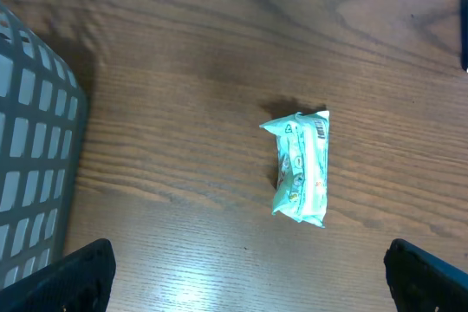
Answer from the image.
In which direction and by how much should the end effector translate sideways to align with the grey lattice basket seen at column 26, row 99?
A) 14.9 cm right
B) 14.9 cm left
B)
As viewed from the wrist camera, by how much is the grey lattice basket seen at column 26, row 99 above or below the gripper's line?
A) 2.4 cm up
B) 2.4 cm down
A)
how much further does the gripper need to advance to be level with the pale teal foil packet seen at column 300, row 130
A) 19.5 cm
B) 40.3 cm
A)
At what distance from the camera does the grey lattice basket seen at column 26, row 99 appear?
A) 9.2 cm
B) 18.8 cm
B)
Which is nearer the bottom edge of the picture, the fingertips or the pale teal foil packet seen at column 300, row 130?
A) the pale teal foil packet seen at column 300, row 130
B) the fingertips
B)
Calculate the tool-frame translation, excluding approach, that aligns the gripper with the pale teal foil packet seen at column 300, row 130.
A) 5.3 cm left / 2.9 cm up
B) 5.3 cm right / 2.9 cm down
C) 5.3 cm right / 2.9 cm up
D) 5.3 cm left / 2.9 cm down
B)
